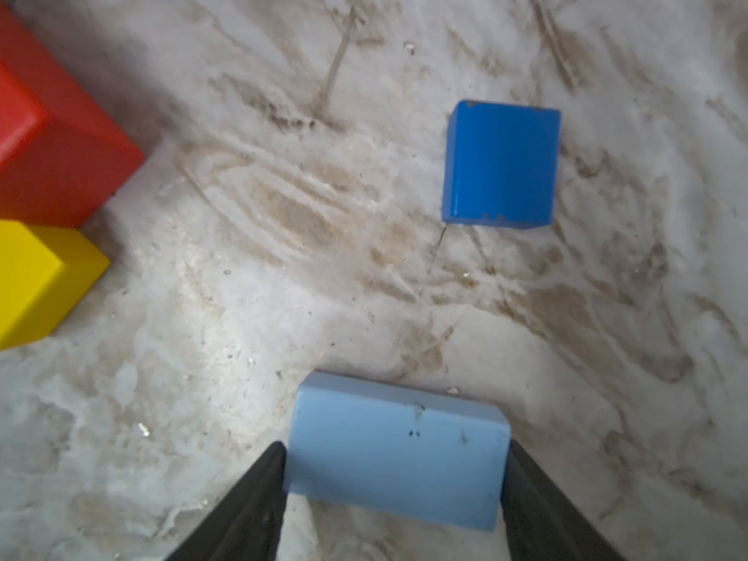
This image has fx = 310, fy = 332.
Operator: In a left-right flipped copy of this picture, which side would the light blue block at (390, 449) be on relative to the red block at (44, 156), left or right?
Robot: left
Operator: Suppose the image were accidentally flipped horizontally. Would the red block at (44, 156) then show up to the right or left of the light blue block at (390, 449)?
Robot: right
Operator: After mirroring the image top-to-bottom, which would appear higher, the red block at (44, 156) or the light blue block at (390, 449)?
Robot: the light blue block
